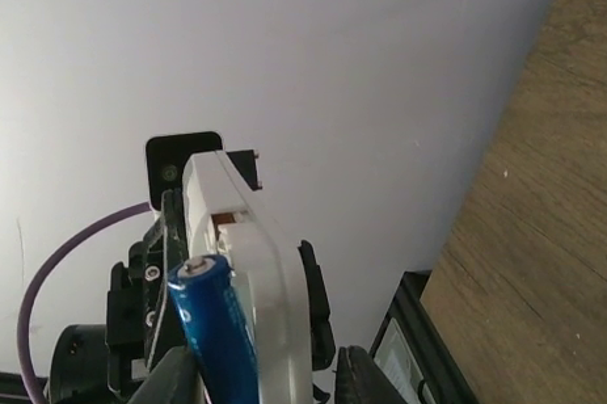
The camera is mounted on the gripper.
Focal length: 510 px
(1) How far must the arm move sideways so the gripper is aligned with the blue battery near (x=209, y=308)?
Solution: Left by 1.3 centimetres
